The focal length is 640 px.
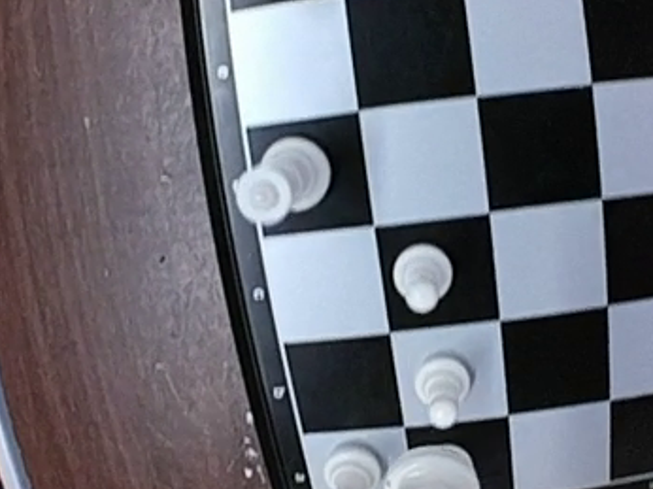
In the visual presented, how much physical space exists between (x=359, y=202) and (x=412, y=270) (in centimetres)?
2.3

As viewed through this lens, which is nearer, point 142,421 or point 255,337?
point 255,337

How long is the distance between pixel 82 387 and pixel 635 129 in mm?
204

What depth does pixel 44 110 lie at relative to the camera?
199mm

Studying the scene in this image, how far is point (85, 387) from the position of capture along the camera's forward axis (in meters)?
0.223

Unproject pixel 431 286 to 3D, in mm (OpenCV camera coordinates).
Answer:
(27, 11, 167)

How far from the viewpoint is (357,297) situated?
0.180 meters

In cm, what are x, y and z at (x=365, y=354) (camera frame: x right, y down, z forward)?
(1.1, 3.2, 18.4)

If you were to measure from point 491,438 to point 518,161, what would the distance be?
8.5 cm

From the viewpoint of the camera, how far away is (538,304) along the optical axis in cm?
17.2

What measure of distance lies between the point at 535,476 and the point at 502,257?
74 mm

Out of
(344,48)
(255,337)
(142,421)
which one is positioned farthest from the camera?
(142,421)

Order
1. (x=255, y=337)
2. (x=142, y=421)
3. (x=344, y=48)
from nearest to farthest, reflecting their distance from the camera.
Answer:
1. (x=344, y=48)
2. (x=255, y=337)
3. (x=142, y=421)

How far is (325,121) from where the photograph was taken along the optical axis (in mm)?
169

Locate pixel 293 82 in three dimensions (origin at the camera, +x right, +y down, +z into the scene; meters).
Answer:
(-0.009, -0.043, 0.167)

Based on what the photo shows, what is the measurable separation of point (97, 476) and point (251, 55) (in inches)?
6.78

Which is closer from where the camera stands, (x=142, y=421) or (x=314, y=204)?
(x=314, y=204)

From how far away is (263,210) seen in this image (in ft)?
0.452

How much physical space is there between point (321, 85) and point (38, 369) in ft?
0.499

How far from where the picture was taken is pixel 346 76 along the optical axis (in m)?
0.165

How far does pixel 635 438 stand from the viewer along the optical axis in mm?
178

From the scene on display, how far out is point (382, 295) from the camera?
178 millimetres
